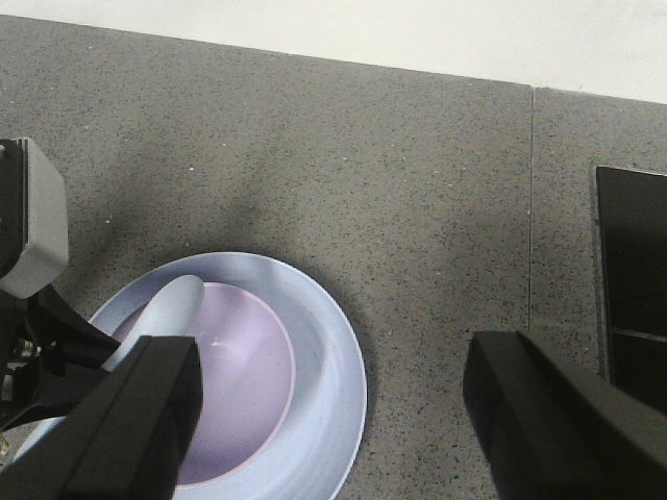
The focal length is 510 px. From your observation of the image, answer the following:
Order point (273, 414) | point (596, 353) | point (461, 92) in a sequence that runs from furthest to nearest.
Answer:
point (461, 92)
point (596, 353)
point (273, 414)

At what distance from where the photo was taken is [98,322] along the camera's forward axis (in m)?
0.400

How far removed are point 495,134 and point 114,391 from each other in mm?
507

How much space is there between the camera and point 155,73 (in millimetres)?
587

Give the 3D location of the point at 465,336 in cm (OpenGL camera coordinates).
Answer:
(10.6, -8.4, -42.0)

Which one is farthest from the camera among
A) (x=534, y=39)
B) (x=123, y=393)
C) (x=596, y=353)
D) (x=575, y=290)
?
(x=534, y=39)

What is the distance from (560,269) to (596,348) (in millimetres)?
72

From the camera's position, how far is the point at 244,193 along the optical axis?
497 millimetres

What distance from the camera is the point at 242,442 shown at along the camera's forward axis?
35.3 centimetres

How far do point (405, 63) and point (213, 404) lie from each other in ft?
1.355

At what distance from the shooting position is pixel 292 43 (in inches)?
23.39

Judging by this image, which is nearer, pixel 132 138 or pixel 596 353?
pixel 596 353

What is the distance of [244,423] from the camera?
1.219 feet

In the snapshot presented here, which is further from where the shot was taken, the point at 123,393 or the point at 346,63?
the point at 346,63

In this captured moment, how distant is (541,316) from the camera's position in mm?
430

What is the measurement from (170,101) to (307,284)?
0.285 m

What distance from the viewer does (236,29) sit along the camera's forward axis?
596 millimetres

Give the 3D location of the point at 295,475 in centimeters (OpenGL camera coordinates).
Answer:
(-2.7, -16.7, -35.9)

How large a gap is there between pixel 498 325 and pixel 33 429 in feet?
1.194

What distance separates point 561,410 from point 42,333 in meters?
0.242

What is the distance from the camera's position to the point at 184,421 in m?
0.099

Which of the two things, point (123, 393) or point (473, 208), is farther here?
point (473, 208)

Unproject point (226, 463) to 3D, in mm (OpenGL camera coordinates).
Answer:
(-69, -147, -333)
